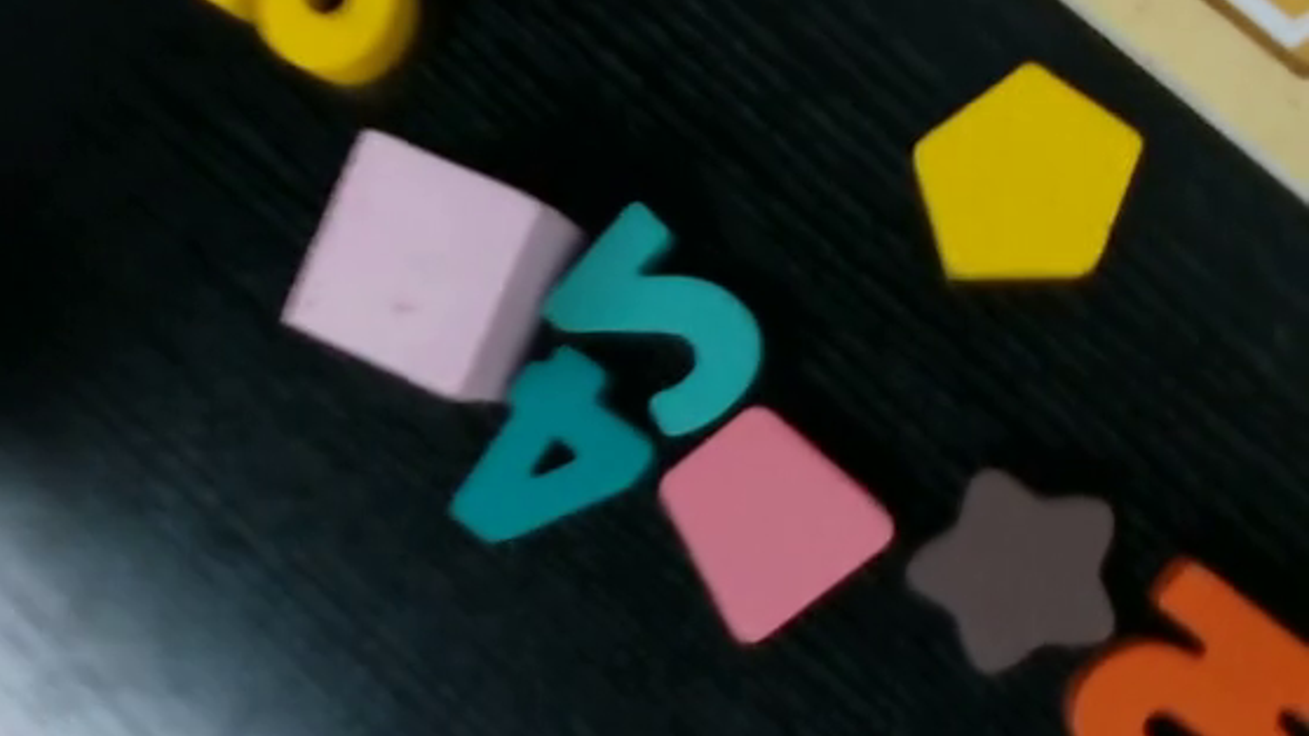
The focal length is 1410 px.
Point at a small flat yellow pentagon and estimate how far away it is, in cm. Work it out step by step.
Location: (1026, 172)
Edges: (1024, 64), (1032, 279)
Span in the image = sqrt((1032 - 1024)^2 + (279 - 64)^2) = 215 px
True span: about 3.5 cm
Depth = focal length * true span / span in the image = 1410 * 3.5 / 215 = 23.0 cm
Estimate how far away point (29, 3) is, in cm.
28.1
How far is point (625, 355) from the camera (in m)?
0.255
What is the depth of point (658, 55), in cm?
25.1
